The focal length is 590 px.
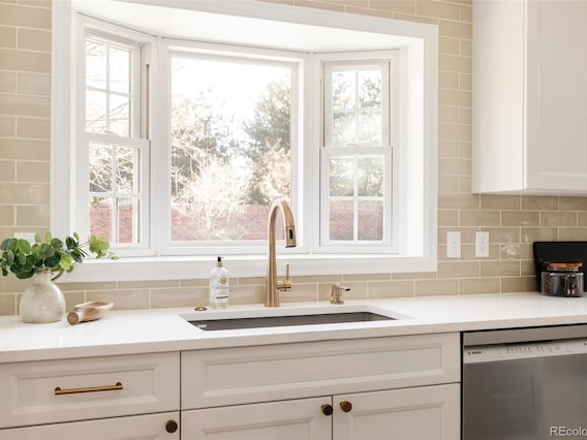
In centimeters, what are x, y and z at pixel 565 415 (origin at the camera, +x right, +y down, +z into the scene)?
(98, 71, 215)

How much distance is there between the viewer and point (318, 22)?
8.26ft

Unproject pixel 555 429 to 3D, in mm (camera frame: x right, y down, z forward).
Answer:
(940, 751, 2133)

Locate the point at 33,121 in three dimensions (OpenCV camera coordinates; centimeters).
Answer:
(-93, -35, 210)

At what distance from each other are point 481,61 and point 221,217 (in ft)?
4.58

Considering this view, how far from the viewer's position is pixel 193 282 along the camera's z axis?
7.74ft

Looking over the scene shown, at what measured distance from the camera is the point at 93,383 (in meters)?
1.62

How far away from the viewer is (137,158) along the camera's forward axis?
8.36ft

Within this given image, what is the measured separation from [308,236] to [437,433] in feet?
3.68

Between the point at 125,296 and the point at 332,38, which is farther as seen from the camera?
the point at 332,38

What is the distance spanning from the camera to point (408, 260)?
8.72ft

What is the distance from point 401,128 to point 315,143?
42 centimetres

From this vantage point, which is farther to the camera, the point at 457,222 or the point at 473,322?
the point at 457,222

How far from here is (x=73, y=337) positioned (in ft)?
5.60

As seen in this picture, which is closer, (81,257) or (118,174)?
(81,257)

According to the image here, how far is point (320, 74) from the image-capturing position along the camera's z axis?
287cm

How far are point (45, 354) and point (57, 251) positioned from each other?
0.45 m

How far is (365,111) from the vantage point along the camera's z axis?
291cm

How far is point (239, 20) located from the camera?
7.98 feet

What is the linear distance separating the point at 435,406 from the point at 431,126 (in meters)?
1.27

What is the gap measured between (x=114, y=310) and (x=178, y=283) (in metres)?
0.26
